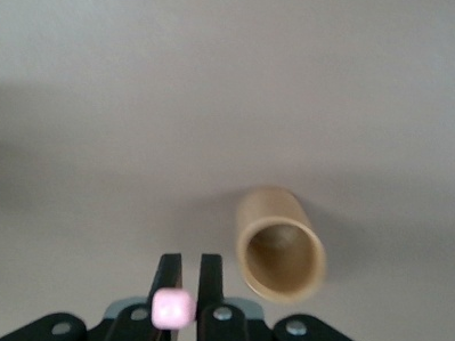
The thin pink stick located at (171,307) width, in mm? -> Maybe 12 mm.
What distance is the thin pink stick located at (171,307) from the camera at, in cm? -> Roughly 12.0 cm.
